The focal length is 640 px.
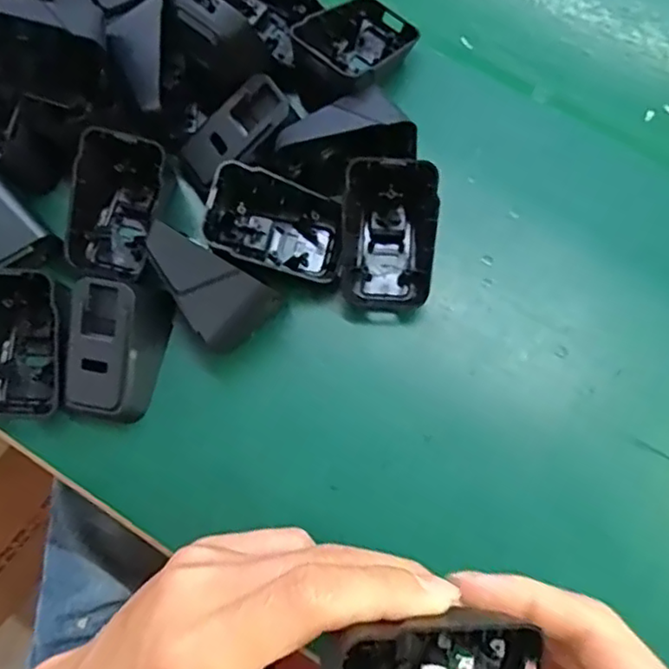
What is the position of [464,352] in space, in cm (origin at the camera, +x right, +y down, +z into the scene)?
(6.4, 0.9, 31.8)

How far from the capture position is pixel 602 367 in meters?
0.313

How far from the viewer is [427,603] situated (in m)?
0.193

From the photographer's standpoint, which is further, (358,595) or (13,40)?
(13,40)

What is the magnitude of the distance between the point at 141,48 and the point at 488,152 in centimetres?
18.4

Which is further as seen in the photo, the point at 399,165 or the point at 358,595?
the point at 399,165

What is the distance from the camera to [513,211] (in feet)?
1.092

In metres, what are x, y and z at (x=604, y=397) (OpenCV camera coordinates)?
(0.130, 0.030, 0.311)

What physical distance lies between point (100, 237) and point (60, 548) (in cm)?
22.5

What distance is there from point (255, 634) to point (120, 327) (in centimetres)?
15.9

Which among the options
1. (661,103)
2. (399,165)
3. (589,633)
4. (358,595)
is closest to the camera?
(358,595)

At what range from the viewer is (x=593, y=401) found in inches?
12.22

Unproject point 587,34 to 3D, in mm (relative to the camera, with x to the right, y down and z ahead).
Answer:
(144, -172, 368)

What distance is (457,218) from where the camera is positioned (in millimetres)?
332

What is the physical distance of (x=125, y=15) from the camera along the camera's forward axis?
32.5 cm

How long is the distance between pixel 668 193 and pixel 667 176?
1.2cm

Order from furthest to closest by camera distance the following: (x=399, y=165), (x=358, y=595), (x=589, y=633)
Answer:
(x=399, y=165) > (x=589, y=633) > (x=358, y=595)

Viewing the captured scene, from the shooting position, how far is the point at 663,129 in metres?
0.355

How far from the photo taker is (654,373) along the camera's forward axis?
31.1cm

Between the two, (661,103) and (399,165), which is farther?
(661,103)

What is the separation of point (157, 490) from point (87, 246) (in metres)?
0.128

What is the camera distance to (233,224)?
32.1 cm
